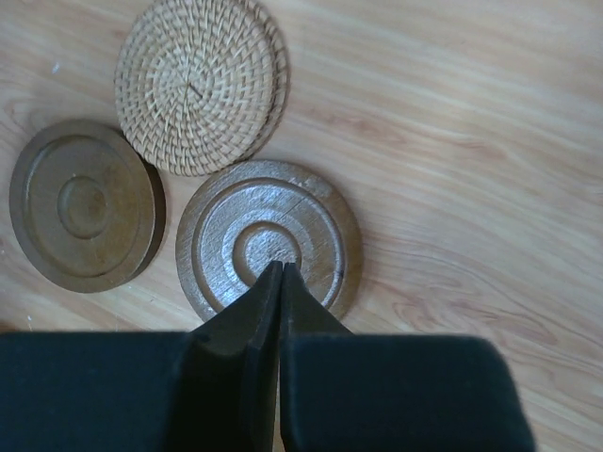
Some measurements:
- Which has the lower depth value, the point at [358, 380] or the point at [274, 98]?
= point at [358, 380]
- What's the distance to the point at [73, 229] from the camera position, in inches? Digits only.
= 9.6
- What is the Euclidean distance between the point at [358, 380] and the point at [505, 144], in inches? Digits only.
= 7.6
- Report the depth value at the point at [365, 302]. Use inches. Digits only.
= 8.3
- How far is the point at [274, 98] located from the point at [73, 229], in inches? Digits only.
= 6.3
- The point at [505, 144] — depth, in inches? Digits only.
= 7.4
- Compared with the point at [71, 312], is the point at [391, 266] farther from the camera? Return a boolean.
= False
